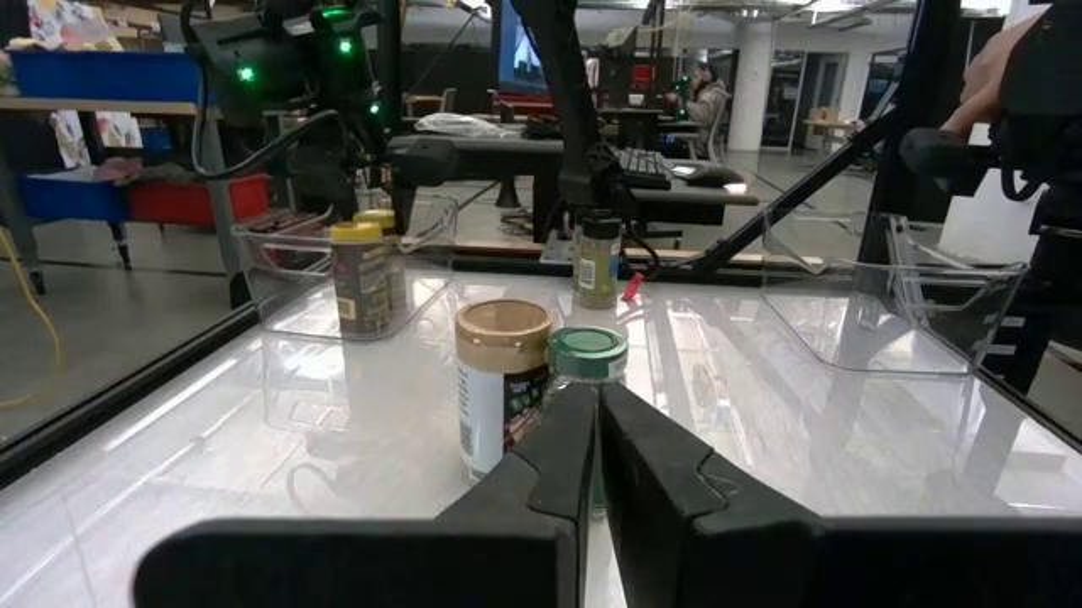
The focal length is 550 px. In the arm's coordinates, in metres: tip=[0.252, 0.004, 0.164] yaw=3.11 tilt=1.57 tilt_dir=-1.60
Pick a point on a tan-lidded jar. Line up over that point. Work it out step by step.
Tan-lidded jar: pixel (501, 326)
Where the gripper would land: below the picture
Gap right in the picture ≈ -0.035 m
Gap up in the picture ≈ 0.202 m
Picture right, in the arm's axes = (cos(yaw), sin(yaw)) = (cos(3.11), sin(3.11)) = (-1.000, 0.032)
Picture up, in the arm's axes = (-sin(yaw), cos(yaw)) = (-0.032, -1.000)
Move = gap right × picture right + gap up × picture up = -0.035 × (-1.000, 0.032) + 0.202 × (-0.032, -1.000) = (0.029, -0.203) m
New position = tip + move = (0.252, 0.004) + (0.029, -0.203) = (0.281, -0.199) m
Length of the move = √(0.029² + (-0.203)²) = 0.205 m
Lined up before moving (within 0.02 m)? 0.205 ≥ 0.02, so no
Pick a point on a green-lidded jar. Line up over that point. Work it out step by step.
Green-lidded jar: pixel (602, 360)
Where the gripper would land: below the picture
Gap right in the picture ≈ 0.018 m
Gap up in the picture ≈ 0.138 m
Picture right, in the arm's axes = (cos(yaw), sin(yaw)) = (cos(3.11), sin(3.11)) = (-1.000, 0.032)
Picture up, in the arm's axes = (-sin(yaw), cos(yaw)) = (-0.032, -1.000)
Move = gap right × picture right + gap up × picture up = 0.018 × (-1.000, 0.032) + 0.138 × (-0.032, -1.000) = (-0.022, -0.137) m
New position = tip + move = (0.252, 0.004) + (-0.022, -0.137) = (0.230, -0.133) m
Length of the move = √((-0.022)² + (-0.137)²) = 0.139 m
Lined up before moving (within 0.02 m)? 0.139 ≥ 0.02, so no
